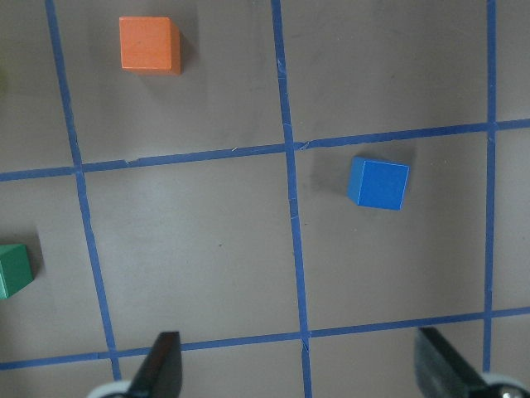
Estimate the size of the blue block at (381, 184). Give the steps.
Physical span ≈ 6.0 cm
Endpoints: (349, 179), (404, 188)
Span in pixels = √((404 - 349)² + (188 - 179)²) = 56 px
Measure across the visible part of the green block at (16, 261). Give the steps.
Physical span ≈ 5.3 cm
Endpoints: (16, 245), (16, 291)
Span in pixels = 291 - 245 = 46 px
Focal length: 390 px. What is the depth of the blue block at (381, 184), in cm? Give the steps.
Distance = focal length × physical span / span in pixels = 390 × 6.0 / 56 = 41.8 cm
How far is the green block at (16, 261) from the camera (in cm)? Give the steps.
Distance = focal length × physical span / span in pixels = 390 × 5.3 / 46 = 44.9 cm
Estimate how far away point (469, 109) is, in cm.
44.4
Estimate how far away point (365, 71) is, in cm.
43.3
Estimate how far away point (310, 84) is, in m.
0.43
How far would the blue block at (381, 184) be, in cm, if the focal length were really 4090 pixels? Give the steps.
Distance = focal length × physical span / span in pixels = 4090 × 6.0 / 56 = 438.2 cm
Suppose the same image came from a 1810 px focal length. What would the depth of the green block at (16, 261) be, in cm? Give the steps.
Distance = focal length × physical span / span in pixels = 1810 × 5.3 / 46 = 208.5 cm
